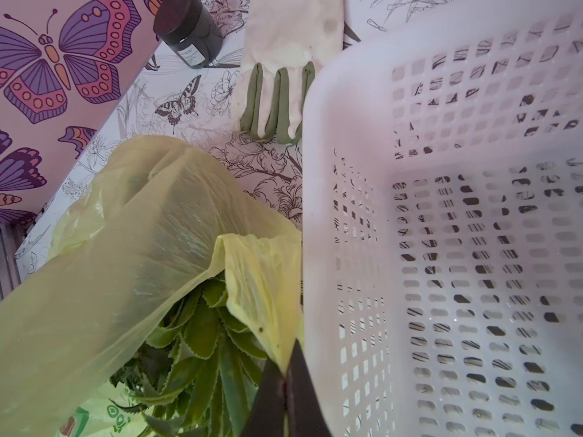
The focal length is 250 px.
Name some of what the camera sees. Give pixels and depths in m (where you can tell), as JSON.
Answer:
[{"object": "bag", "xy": [130, 235]}, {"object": "white perforated basket", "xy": [470, 227], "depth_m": 0.194}]

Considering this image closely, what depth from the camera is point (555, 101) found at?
0.511 feet

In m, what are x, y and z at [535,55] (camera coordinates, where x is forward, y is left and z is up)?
(0.133, -0.129, 0.081)

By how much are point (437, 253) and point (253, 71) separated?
0.273 metres

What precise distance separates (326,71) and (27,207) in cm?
66.4

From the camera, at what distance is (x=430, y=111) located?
0.168 m

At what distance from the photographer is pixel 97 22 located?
0.403m

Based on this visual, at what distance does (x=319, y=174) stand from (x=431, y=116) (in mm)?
99

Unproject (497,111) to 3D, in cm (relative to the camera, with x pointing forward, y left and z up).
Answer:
(16.5, -13.6, 6.6)

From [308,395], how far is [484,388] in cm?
17.1

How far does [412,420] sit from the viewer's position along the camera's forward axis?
181 millimetres

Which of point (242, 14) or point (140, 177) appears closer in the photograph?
point (140, 177)

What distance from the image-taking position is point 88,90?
447 millimetres

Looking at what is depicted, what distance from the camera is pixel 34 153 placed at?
445 millimetres

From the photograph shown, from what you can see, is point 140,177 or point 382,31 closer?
point 140,177

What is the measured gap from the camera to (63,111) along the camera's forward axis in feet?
1.440

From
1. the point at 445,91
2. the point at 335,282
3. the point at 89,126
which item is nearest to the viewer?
the point at 335,282

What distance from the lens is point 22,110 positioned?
400 mm
